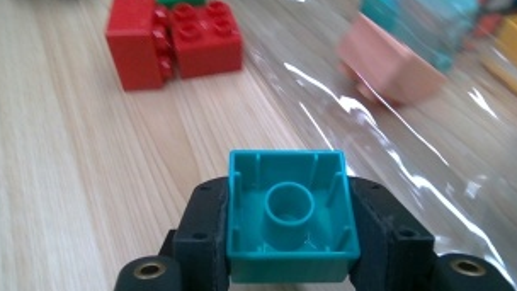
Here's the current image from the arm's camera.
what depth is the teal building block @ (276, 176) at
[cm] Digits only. 9.9
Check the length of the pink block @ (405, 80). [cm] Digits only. 4.7
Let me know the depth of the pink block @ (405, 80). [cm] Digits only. 15.4
